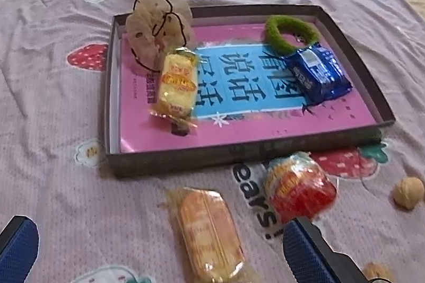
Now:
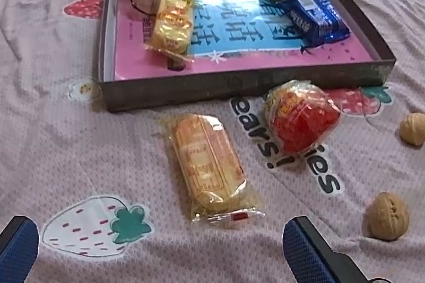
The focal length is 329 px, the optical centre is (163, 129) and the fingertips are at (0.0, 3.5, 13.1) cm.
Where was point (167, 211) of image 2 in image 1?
out of view
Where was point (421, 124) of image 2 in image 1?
[414, 190]
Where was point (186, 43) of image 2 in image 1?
[190, 107]
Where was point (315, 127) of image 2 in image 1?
[311, 208]
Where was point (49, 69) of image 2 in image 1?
[55, 128]
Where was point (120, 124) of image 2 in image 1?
[127, 194]
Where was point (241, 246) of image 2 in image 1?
out of view
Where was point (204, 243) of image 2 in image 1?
out of view
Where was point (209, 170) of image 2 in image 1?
[212, 250]
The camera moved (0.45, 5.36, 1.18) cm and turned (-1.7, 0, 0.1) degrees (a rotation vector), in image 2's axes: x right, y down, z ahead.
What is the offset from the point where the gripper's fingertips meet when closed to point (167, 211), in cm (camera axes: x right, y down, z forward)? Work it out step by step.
In image 1: out of view, so can't triangulate
Depth ≈ 22.5 cm
Right of the camera ≈ 0.3 cm
Down from the camera ≈ 5.8 cm
Offset = (right, down, depth) - fingertips = (0.3, 5.8, 22.5) - (0.0, 3.5, 13.1) = (0.3, 2.3, 9.4) cm
Would the fingertips close on that exact spot? no
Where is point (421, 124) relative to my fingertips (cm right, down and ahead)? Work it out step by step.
In image 1: (414, 190)
Lens distortion: too large to triangulate
Depth ≈ 22.4 cm
Right of the camera ≈ 22.8 cm
Down from the camera ≈ -0.4 cm
Offset = (right, down, depth) - fingertips = (22.8, -0.4, 22.4) - (0.0, 3.5, 13.1) = (22.8, -3.9, 9.3) cm
Would the fingertips close on that exact spot? no
